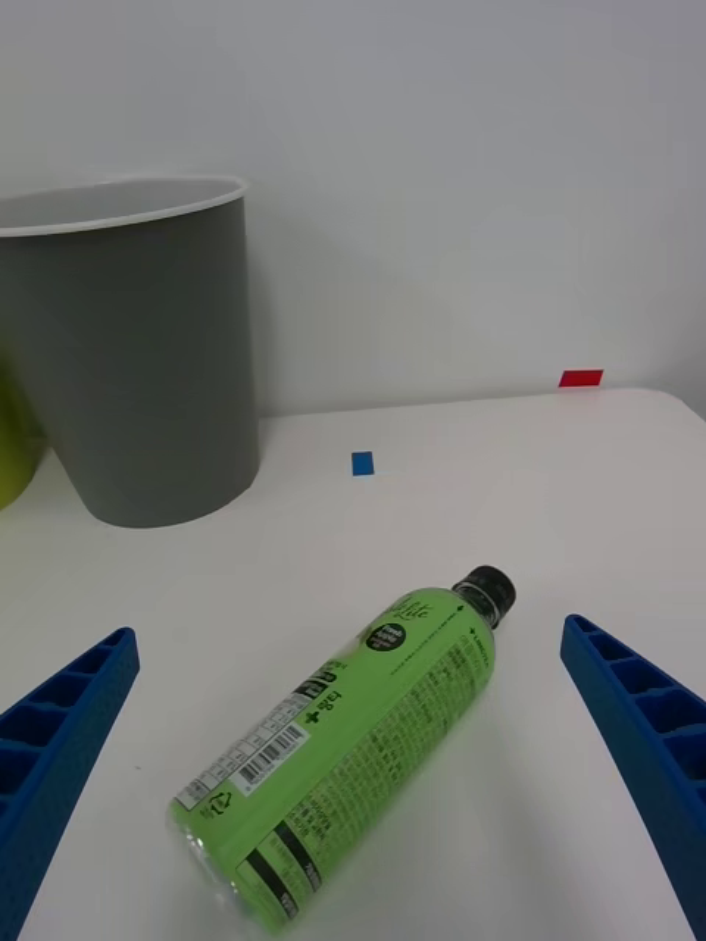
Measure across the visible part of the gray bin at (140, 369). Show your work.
Actual size ≈ 28.6 cm
Edge pixels: (116, 182), (138, 526)
Size in pixels = √((138 - 116)² + (526 - 182)²) = 345 px
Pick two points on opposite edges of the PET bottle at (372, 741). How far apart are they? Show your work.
Actual size ≈ 6.1 cm
Edge pixels: (309, 679), (409, 778)
Size in pixels = √((409 - 309)² + (778 - 679)²) = 141 px
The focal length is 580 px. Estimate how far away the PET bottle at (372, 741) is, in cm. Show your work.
Distance from the camera = focal length × actual size / size in pixels = 580 × 6.1 / 141 = 25.1 cm
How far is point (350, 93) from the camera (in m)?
0.454
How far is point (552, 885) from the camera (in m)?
0.240
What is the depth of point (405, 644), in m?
0.272
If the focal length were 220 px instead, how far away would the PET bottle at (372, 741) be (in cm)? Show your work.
Distance from the camera = focal length × actual size / size in pixels = 220 × 6.1 / 141 = 9.5 cm
